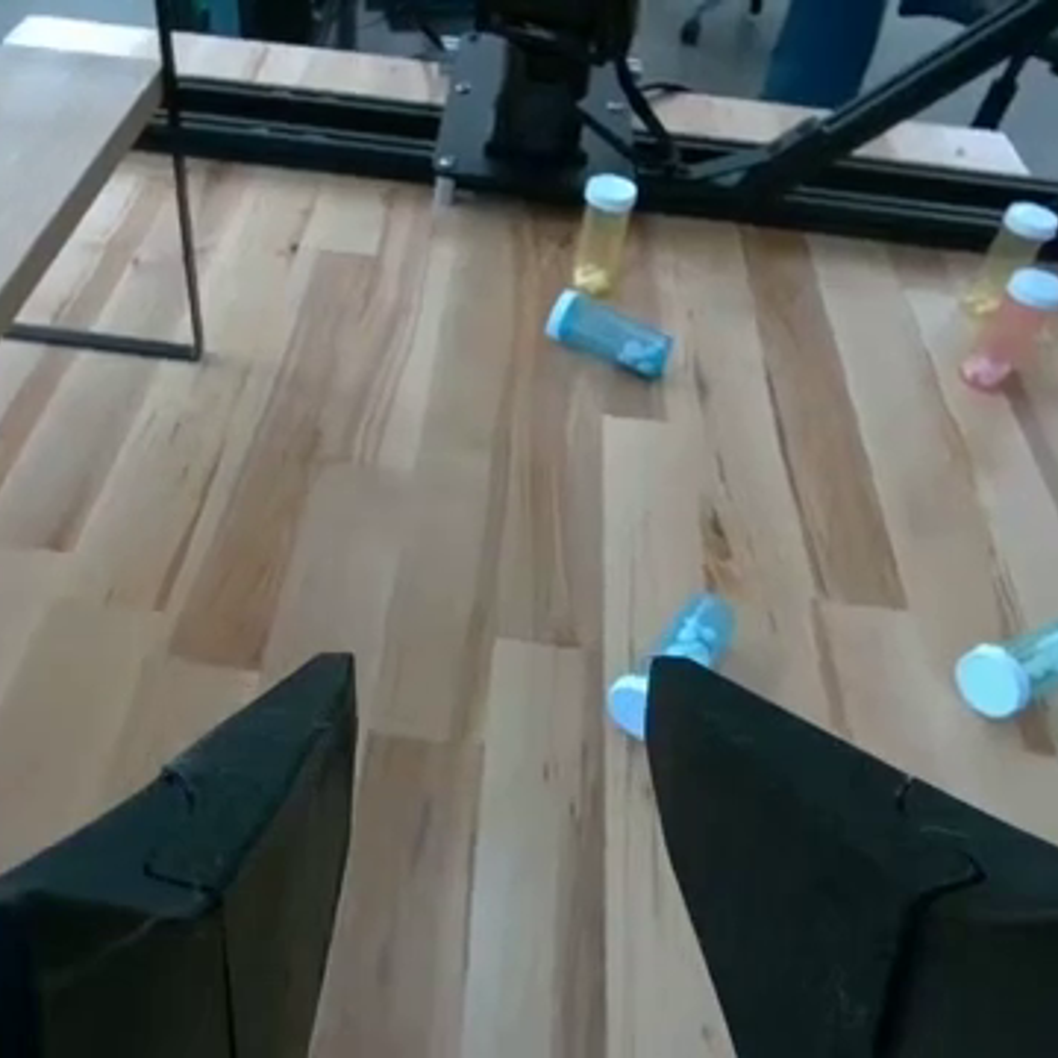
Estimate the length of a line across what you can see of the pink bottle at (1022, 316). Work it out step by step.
Real size: about 6.7 cm
Endpoints: (983, 389), (1048, 271)
Size in pixels = sqrt((1048 - 983)^2 + (389 - 271)^2) = 135 px
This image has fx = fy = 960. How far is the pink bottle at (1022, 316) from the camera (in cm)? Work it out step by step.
Depth = focal length * real size / size in pixels = 960 * 6.7 / 135 = 47.6 cm
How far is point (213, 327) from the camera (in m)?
0.501
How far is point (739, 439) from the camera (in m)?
0.471
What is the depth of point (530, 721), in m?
0.357
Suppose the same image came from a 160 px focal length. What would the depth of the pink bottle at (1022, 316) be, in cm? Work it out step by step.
Depth = focal length * real size / size in pixels = 160 * 6.7 / 135 = 7.9 cm
